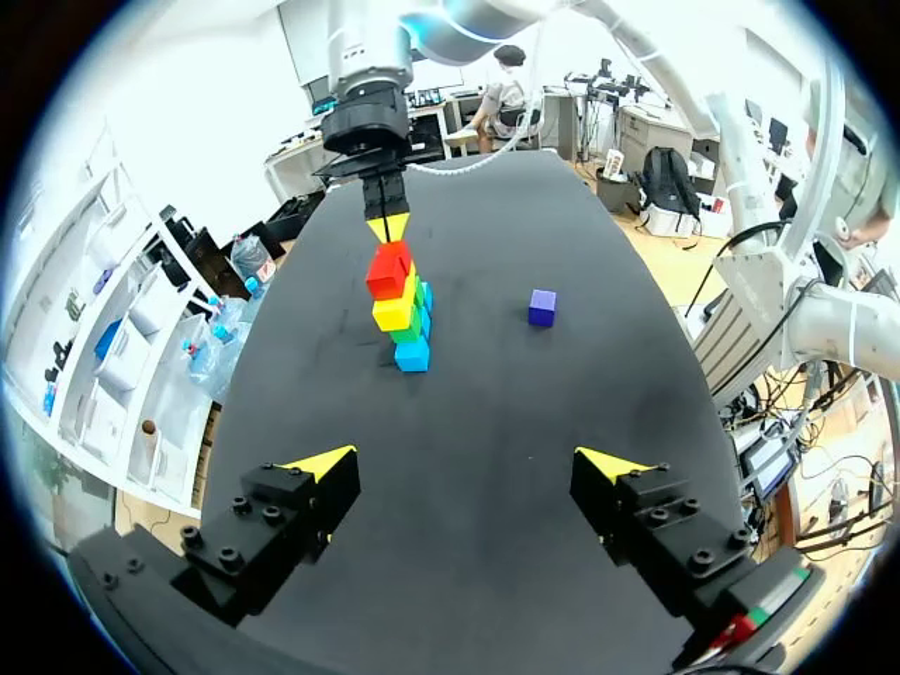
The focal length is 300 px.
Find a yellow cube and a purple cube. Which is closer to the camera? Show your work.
Yellow cube: pixel (391, 315), depth ≈ 28.5 cm
Purple cube: pixel (542, 310), depth ≈ 33.1 cm
Compare the depths: 28.5 < 33.1
Closer: yellow cube
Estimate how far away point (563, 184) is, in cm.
56.7
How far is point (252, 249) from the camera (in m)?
1.594
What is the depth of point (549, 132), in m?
2.431
